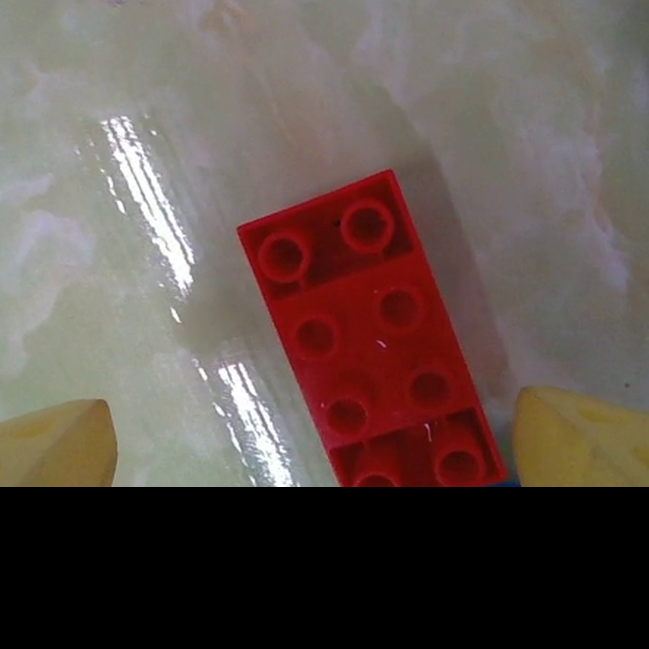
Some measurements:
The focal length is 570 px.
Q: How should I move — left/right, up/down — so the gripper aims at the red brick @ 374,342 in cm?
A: 1.2 to the right, then 0.2 up
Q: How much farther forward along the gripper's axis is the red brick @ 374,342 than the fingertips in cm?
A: 1.8
